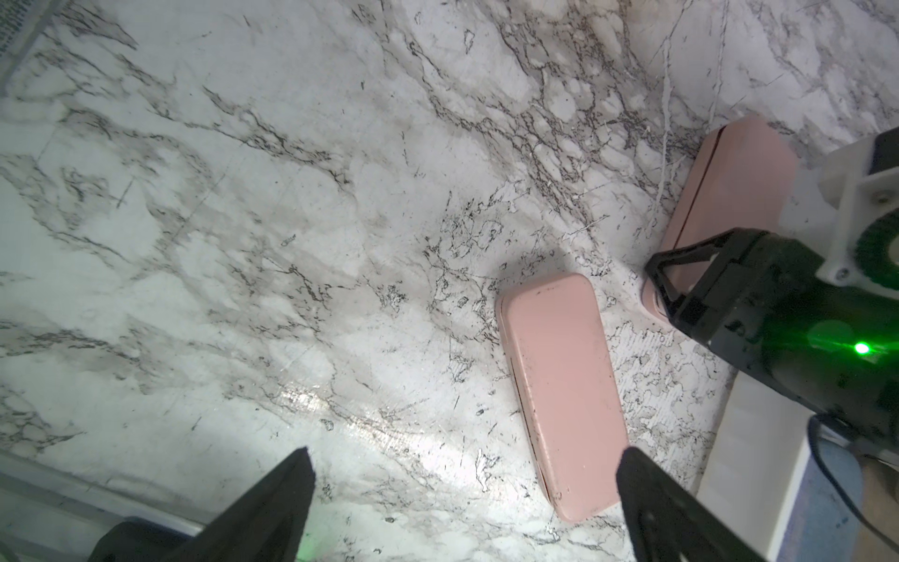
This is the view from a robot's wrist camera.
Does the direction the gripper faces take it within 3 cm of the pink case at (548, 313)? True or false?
false
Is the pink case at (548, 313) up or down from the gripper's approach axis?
down
